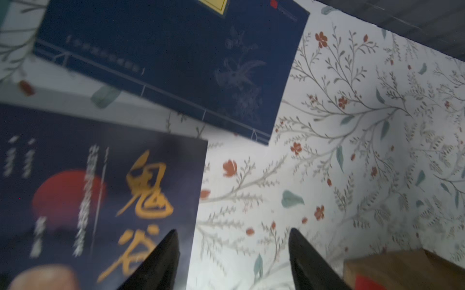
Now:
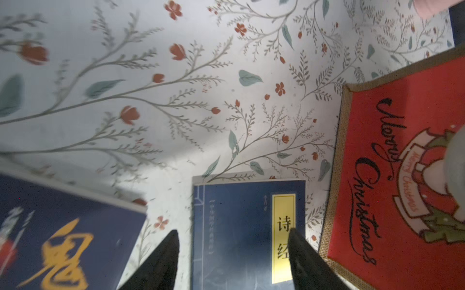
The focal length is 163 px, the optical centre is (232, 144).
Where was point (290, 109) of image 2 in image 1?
[324, 235]
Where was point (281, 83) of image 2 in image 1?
[322, 207]
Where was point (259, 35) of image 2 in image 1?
[313, 155]
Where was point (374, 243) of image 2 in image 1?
out of view
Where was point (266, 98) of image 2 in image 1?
[303, 222]
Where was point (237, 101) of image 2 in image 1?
[273, 223]
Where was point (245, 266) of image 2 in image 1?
out of view
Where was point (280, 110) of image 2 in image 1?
[314, 236]
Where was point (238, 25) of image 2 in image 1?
[295, 144]
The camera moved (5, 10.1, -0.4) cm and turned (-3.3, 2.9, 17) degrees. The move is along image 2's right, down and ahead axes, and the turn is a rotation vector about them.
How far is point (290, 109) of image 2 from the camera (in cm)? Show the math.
Match in image 1: (324, 235)
Lens distortion: small, but non-square pixels can throw off triangulation
Depth by eye ≈ 21.5 cm
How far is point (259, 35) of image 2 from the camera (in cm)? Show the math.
Match in image 1: (313, 155)
Lens distortion: small, but non-square pixels can throw off triangulation
Depth by eye ≈ 20.1 cm
